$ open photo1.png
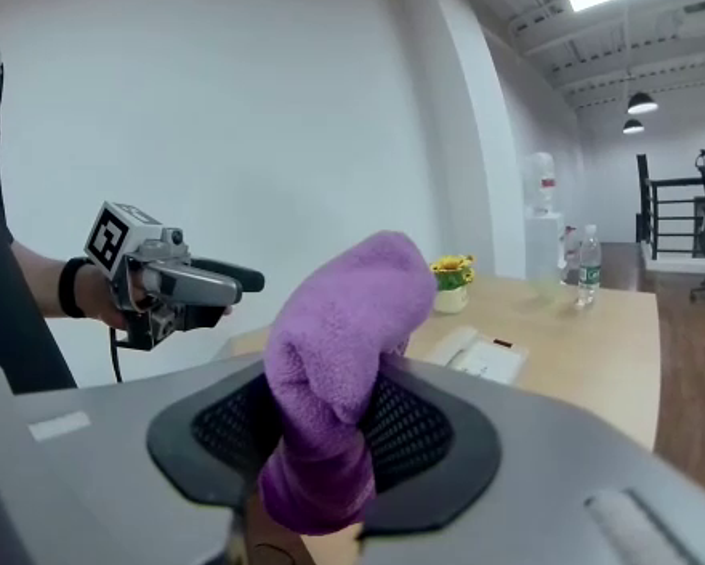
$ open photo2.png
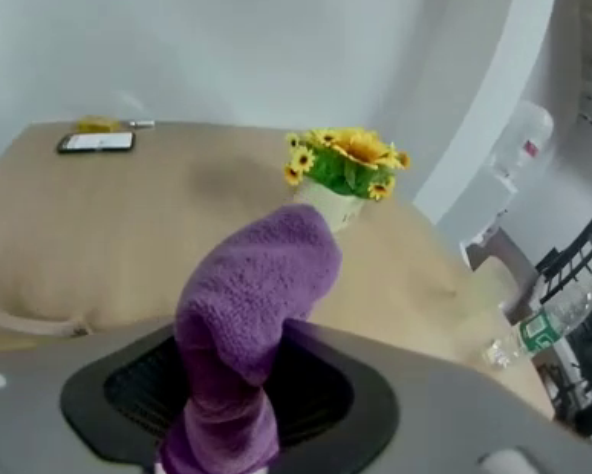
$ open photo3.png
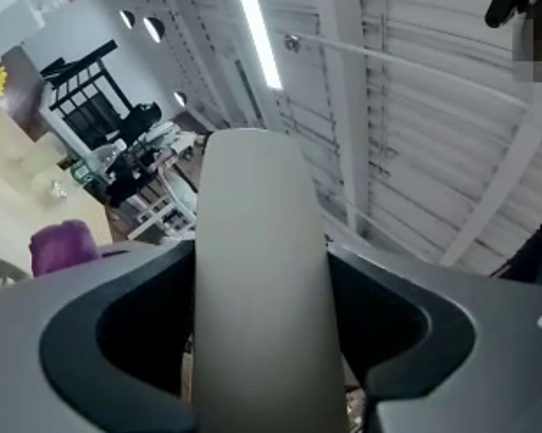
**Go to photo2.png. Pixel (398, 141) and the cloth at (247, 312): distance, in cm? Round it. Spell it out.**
One hundred eight centimetres.

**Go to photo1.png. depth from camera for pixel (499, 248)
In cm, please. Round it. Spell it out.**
One hundred thirty centimetres.

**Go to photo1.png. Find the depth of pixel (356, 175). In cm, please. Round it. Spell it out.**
One hundred one centimetres.

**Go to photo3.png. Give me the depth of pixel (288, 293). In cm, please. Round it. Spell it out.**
Nine centimetres.

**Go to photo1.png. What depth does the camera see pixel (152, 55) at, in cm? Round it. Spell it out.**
Forty-four centimetres.

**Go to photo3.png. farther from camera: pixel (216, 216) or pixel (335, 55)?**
Pixel (335, 55).

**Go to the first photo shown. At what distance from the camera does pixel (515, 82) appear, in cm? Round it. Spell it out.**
Two hundred six centimetres.

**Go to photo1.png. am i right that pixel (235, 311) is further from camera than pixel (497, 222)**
No.

